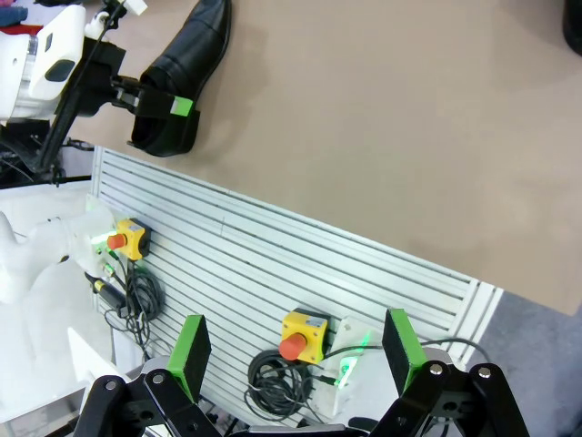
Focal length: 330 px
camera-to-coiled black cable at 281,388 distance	64.1 cm
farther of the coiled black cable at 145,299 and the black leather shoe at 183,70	The coiled black cable
